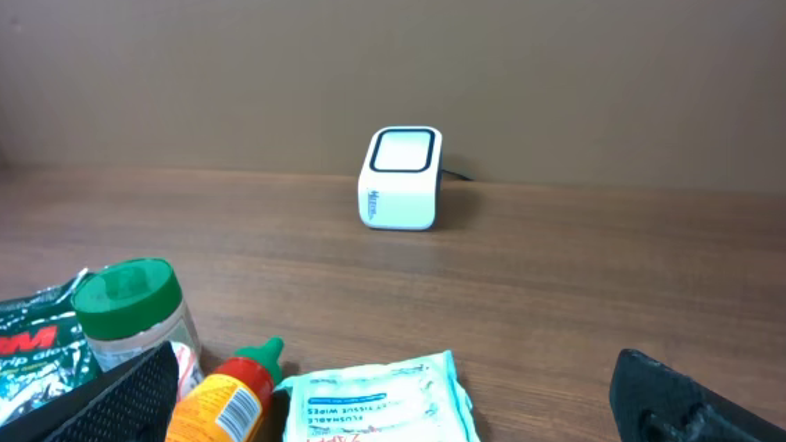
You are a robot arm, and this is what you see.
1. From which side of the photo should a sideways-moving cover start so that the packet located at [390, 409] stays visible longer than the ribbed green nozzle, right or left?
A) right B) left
B
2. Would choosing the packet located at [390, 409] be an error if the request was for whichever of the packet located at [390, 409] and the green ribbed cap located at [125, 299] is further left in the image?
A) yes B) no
A
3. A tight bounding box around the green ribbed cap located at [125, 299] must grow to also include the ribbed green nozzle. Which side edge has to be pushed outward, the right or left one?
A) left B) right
B
